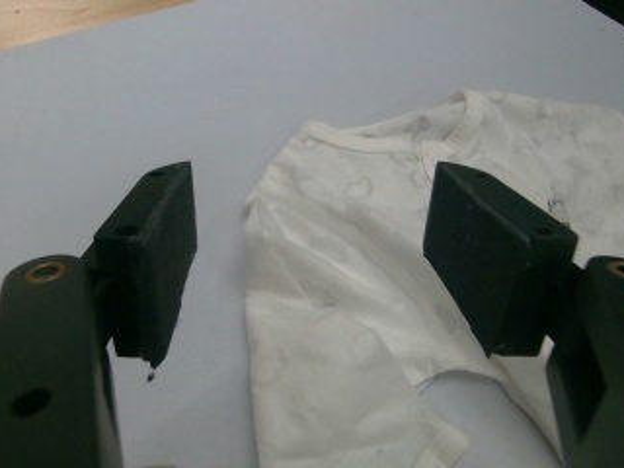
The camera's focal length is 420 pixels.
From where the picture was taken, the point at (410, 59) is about 325 millimeters away.
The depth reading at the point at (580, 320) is 74 millimeters.
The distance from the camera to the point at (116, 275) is 76 millimeters.
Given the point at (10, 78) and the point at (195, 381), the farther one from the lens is the point at (10, 78).
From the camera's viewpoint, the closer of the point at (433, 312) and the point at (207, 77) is the point at (433, 312).
